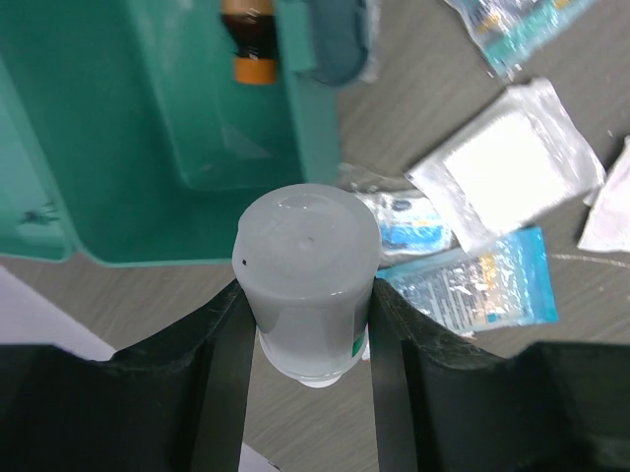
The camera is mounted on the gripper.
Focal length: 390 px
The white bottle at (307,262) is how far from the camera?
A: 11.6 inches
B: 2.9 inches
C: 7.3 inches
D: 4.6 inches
D: 4.6 inches

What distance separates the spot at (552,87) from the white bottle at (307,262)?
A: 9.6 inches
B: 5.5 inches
A: 9.6 inches

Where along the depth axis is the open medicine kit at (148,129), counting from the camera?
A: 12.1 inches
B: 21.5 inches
A: 12.1 inches

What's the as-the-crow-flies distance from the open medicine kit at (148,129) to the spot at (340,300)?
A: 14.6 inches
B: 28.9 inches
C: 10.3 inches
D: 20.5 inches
C: 10.3 inches

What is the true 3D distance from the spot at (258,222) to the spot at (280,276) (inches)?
0.9 inches.

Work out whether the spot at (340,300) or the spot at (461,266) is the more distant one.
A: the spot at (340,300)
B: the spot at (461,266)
B: the spot at (461,266)

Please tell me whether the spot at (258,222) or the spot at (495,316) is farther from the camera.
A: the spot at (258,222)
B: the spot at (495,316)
B: the spot at (495,316)

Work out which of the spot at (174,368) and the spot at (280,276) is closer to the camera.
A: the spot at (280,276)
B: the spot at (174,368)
B: the spot at (174,368)

